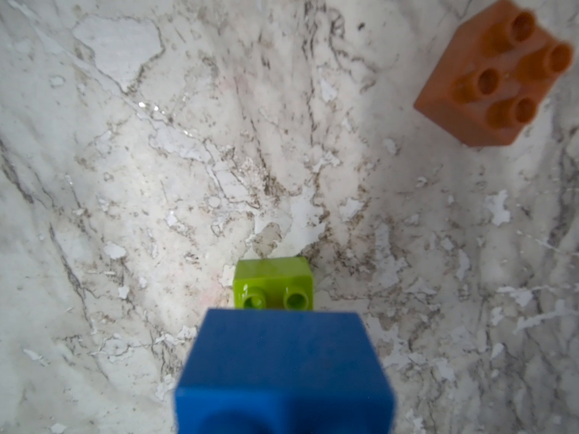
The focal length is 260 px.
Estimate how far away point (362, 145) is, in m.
0.108
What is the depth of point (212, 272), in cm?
11.9
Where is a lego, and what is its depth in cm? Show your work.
Position in the image: (500, 66)
Edges: (449, 44), (538, 105)
Size in the image = √((538 - 449)² + (105 - 44)²) = 108 px
True size ≈ 3.6 cm
Depth = focal length × true size / size in the image = 260 × 3.6 / 108 = 8.7 cm
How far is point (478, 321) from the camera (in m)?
0.132
